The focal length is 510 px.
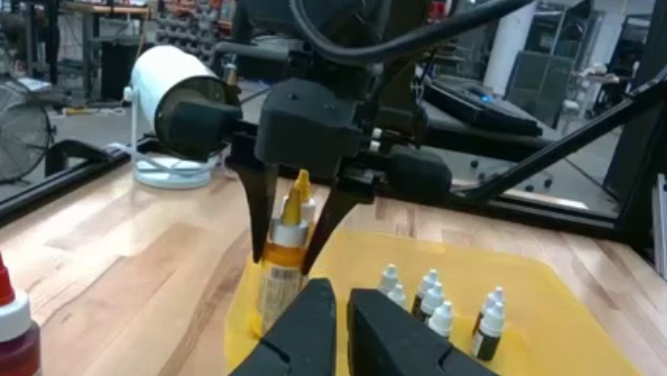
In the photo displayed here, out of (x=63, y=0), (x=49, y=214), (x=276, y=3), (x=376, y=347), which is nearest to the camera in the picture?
(x=376, y=347)

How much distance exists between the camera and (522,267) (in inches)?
19.49

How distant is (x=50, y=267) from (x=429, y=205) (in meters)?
0.510

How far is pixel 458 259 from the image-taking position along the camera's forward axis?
49.8 cm

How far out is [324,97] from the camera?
27.7cm

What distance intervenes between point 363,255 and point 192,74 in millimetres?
319

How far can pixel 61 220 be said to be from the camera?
52.4cm

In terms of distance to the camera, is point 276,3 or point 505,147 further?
point 505,147

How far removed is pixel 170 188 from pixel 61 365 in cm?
33.0

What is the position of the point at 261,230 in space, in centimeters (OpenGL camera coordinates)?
(-5.1, -3.0, -34.9)

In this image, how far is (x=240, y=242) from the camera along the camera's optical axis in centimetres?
54.7

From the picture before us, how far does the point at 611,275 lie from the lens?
628mm

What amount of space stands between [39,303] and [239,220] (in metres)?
0.244

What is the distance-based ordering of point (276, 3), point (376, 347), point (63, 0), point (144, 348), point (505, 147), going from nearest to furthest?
1. point (376, 347)
2. point (276, 3)
3. point (144, 348)
4. point (505, 147)
5. point (63, 0)

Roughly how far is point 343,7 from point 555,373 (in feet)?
1.094

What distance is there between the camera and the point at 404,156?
1.139ft

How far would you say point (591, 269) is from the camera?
636mm

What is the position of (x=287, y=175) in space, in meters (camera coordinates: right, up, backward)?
(-0.055, 0.014, -0.598)

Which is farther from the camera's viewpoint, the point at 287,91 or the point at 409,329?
the point at 287,91

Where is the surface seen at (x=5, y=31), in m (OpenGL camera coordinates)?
(-2.213, 1.052, -3.295)

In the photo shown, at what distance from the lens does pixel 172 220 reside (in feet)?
1.860

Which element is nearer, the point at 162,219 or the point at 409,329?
the point at 409,329

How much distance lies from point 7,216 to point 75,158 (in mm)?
189
